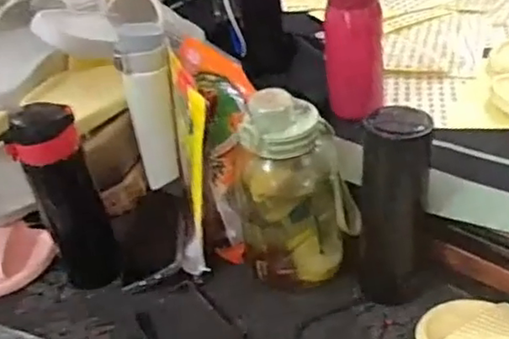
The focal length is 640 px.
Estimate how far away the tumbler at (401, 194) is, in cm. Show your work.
Edges: (399, 105), (391, 305)
Physical size: about 19.7 cm
Size in the image = sqrt((399 - 391)^2 + (305 - 105)^2) = 200 px
Distance = focal length * physical size / size in the image = 640 * 19.7 / 200 = 63.0 cm
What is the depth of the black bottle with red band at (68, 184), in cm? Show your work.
Edges: (30, 103), (93, 289)
Physical size: about 21.0 cm
Size in the image = sqrt((93 - 30)^2 + (289 - 103)^2) = 196 px
Distance = focal length * physical size / size in the image = 640 * 21.0 / 196 = 68.6 cm
